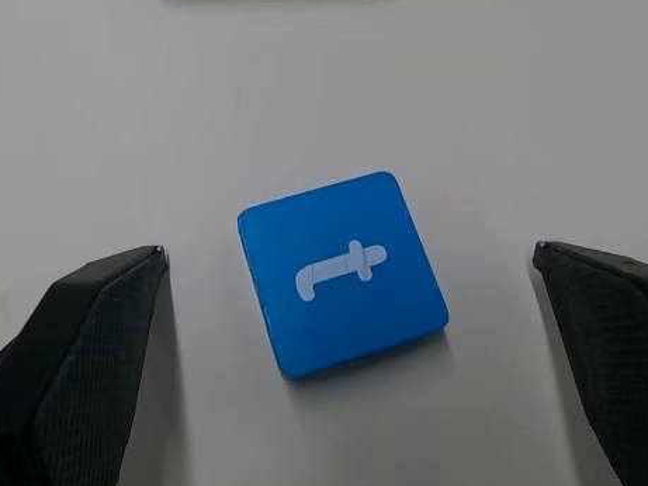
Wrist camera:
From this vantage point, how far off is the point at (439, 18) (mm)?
127 mm from the camera.
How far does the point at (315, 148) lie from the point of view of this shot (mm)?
The point at (315, 148) sits about 113 mm away.
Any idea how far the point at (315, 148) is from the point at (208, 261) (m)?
About 0.032 m.
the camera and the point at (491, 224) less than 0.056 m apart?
no
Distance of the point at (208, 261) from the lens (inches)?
The camera is 4.1 in from the point at (208, 261).
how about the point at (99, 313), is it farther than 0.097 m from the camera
no
